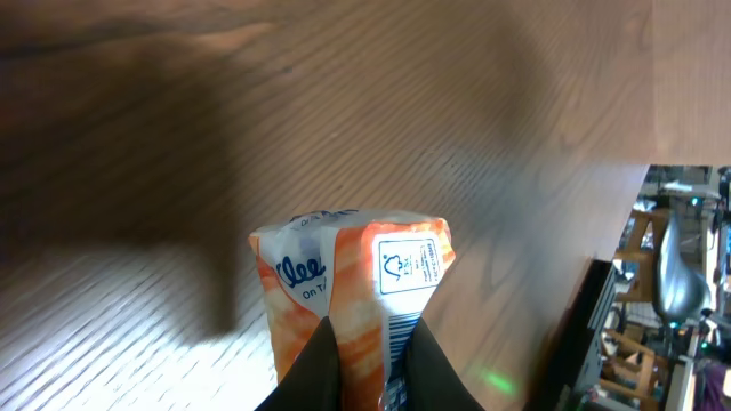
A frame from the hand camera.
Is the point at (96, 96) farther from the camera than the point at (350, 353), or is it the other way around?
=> The point at (96, 96).
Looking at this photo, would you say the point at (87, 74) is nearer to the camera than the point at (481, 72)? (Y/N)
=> Y.
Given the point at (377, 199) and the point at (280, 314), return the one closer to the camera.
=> The point at (280, 314).
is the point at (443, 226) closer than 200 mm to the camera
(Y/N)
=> Y.
